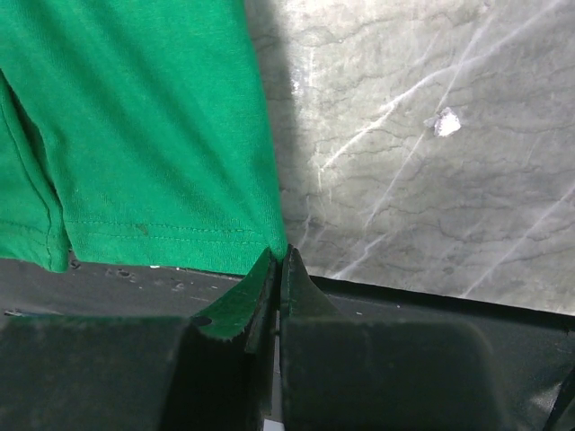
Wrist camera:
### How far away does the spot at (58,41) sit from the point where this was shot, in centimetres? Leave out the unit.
12.9

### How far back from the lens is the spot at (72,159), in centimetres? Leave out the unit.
15.3

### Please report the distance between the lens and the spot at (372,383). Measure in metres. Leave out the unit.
0.030

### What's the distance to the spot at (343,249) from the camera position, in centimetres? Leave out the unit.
14.8

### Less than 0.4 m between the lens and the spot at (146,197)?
Yes.

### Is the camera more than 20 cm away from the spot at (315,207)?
No.

